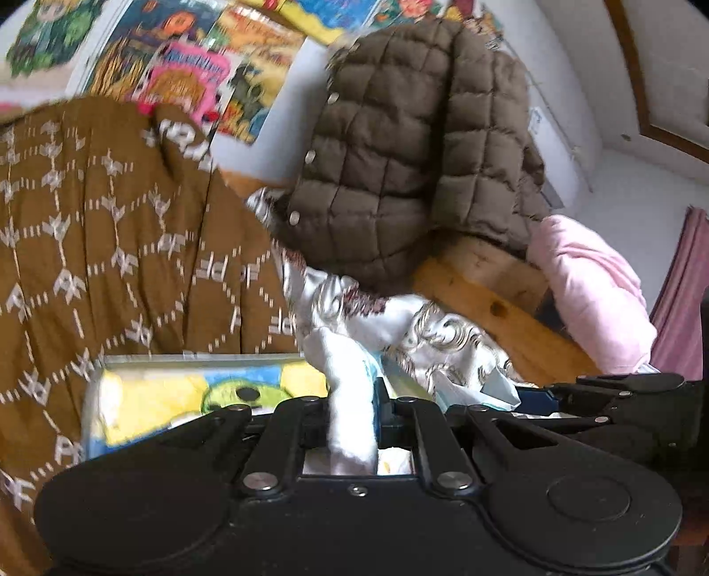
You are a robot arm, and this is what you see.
Distance of point (543, 230) from the lens? -> about 412 millimetres
How far would I have to move to get from point (234, 222) to point (543, 230) in a straight line? -> about 415 millimetres
quick q: point (234, 222) farther from cam than point (510, 167)? Write 1 for yes and 0 for no. -> 0
Tell me the distance from the viewpoint to point (360, 317). -> about 515 millimetres
Report the point-to-point distance between point (425, 260) and point (510, 167). -> about 227 millimetres
